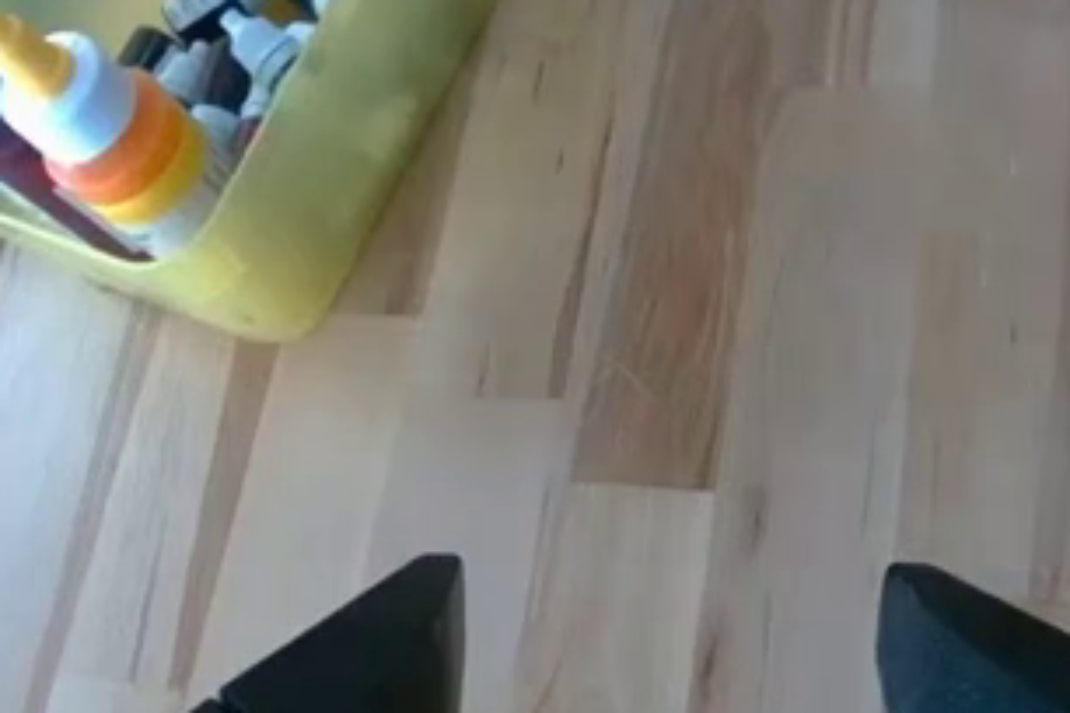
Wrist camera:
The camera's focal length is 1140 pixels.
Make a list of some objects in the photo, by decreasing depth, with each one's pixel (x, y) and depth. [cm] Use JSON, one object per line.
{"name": "small paint bottle", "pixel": [218, 124], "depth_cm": 34.6}
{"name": "small paint bottle", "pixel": [267, 50], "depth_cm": 34.3}

